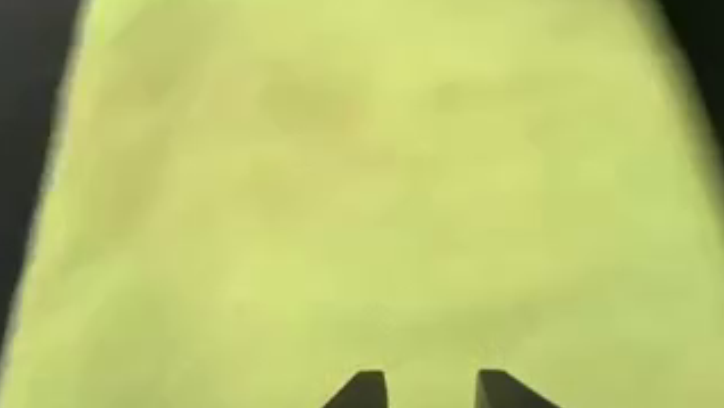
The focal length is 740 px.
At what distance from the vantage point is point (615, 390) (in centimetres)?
13.7

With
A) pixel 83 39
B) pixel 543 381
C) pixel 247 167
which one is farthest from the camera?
pixel 83 39

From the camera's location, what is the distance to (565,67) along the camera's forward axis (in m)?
0.190

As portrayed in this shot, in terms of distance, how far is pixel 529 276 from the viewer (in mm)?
153

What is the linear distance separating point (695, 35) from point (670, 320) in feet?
0.308

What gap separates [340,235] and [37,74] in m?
0.111

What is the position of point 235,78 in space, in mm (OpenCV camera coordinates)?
(-33, -32, 197)

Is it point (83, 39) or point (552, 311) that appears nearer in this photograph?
point (552, 311)

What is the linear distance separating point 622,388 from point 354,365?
0.170 ft

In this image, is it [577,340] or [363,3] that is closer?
[577,340]

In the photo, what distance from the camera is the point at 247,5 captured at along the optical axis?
0.215 metres

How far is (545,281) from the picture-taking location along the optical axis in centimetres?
15.2

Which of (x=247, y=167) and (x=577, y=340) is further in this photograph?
(x=247, y=167)

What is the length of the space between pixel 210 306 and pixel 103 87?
0.083 metres

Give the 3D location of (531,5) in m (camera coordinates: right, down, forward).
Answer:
(0.046, -0.053, 0.204)

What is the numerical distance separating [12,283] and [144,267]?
0.035 meters

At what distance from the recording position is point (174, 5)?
222 mm

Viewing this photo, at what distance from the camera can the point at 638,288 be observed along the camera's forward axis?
151 mm

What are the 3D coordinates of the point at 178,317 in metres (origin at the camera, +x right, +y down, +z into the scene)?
(-0.038, 0.024, 0.152)

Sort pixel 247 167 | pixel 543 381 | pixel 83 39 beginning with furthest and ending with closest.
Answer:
1. pixel 83 39
2. pixel 247 167
3. pixel 543 381

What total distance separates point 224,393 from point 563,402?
6.5 centimetres

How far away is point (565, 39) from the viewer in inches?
7.73

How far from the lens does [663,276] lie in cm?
15.3
